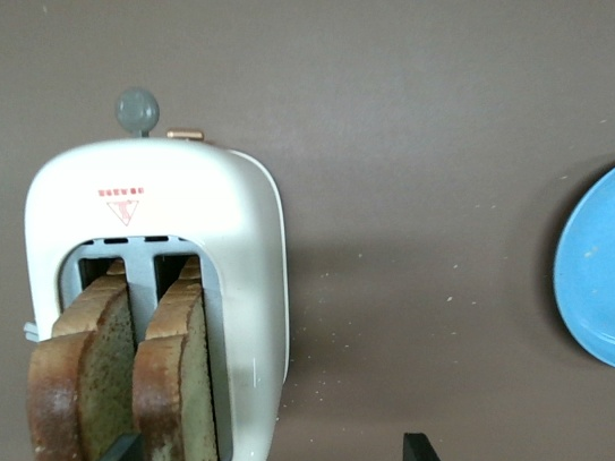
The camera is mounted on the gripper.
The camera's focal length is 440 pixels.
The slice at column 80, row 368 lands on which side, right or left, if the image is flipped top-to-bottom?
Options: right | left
left
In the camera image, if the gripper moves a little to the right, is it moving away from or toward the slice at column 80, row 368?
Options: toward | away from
away from
